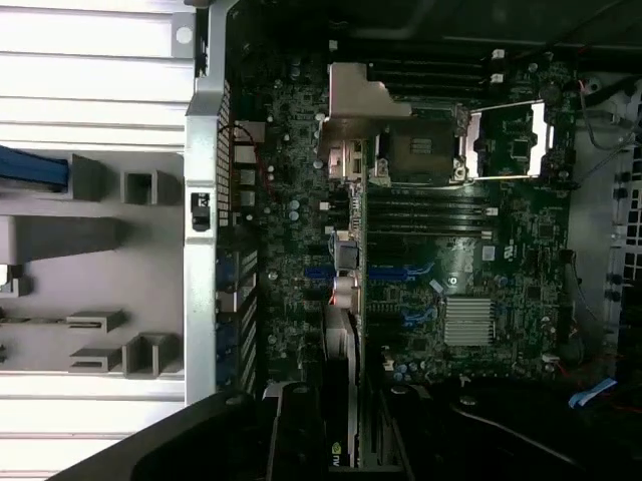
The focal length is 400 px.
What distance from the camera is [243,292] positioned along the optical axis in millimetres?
279

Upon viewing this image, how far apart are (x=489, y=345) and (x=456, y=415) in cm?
29.7

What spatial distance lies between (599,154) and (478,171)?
0.416ft

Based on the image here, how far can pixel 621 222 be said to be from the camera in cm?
37.8

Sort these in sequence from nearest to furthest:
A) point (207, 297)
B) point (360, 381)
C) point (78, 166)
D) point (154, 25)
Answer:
point (360, 381)
point (207, 297)
point (78, 166)
point (154, 25)

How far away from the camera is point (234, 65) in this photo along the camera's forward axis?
29.7cm

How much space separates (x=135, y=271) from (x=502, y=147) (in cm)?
35.5

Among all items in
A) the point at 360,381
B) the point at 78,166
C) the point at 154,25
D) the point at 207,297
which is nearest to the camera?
the point at 360,381

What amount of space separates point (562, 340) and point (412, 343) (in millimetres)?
143

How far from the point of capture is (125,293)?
1.201 feet

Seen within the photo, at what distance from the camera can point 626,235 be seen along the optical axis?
0.373 m

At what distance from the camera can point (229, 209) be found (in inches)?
12.41

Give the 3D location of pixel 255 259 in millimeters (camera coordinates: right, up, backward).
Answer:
(-54, -11, -331)

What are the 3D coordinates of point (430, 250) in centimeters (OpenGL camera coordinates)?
(10.1, -0.4, -36.0)

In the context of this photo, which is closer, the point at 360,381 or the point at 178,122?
the point at 360,381

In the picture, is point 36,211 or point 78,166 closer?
point 78,166

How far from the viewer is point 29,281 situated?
363 millimetres

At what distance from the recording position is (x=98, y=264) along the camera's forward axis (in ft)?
1.193

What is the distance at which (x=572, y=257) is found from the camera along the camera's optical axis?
13.55 inches

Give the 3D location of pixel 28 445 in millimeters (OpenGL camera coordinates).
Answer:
(-281, -193, -376)

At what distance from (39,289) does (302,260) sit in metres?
0.247

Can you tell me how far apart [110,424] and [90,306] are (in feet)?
0.382

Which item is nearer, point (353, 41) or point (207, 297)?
point (207, 297)
